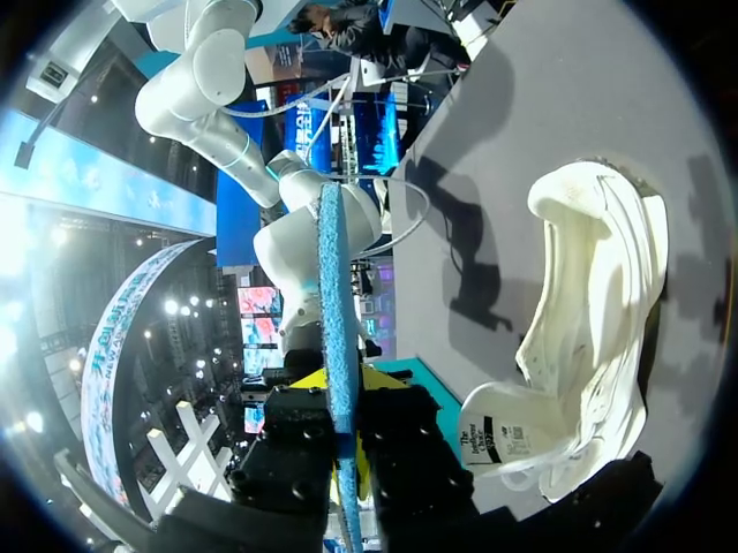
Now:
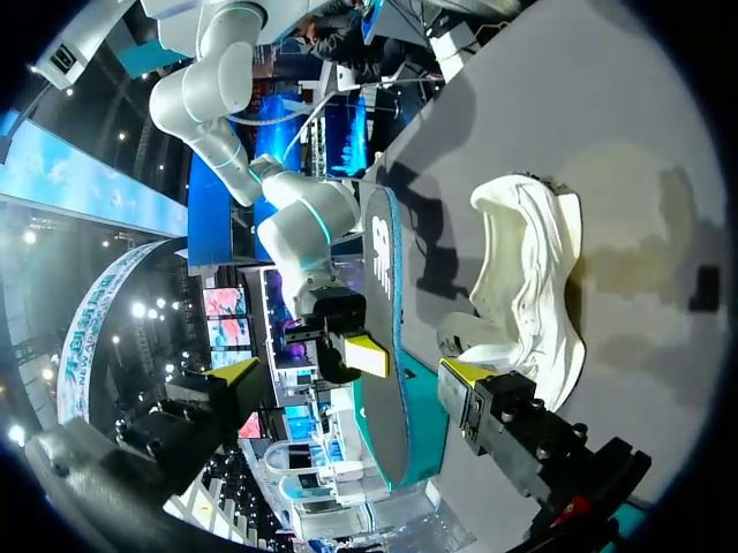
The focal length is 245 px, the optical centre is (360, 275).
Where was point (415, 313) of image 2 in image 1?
[447, 339]
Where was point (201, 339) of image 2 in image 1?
[234, 336]
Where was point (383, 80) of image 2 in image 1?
[409, 73]
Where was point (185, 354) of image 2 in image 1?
[217, 350]
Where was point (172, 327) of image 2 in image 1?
[206, 324]
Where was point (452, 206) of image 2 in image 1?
[493, 211]
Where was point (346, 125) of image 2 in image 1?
[376, 122]
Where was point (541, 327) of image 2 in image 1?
[609, 411]
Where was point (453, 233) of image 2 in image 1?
[495, 245]
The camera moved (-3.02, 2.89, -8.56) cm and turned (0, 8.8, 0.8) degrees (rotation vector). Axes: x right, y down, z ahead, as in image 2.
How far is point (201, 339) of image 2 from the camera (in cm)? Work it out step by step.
Match in image 1: (234, 336)
Lens distortion: too large to triangulate
Depth ≈ 565.7 cm
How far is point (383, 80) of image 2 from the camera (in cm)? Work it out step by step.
Match in image 1: (409, 73)
Lens distortion: too large to triangulate
Depth ≈ 124.1 cm
